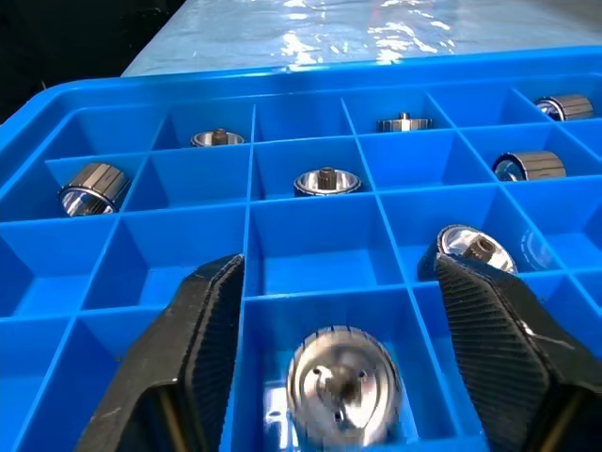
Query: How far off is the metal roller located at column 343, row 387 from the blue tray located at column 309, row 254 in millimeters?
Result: approx 76 mm
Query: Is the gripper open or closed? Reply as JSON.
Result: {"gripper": "open"}
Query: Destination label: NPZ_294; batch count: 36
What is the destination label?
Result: The destination label is NPZ_294.
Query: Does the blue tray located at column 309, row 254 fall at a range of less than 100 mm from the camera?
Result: No
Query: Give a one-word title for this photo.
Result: Sorting
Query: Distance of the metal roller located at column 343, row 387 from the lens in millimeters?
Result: The metal roller located at column 343, row 387 sits about 111 mm away.
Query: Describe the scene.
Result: A dark two-fingered gripper is positioned over a blue tray divided into many compartments. Several shiny, round metal parts sit in some of the compartments, while others are empty. Behind the tray is a pale, glossy surface.
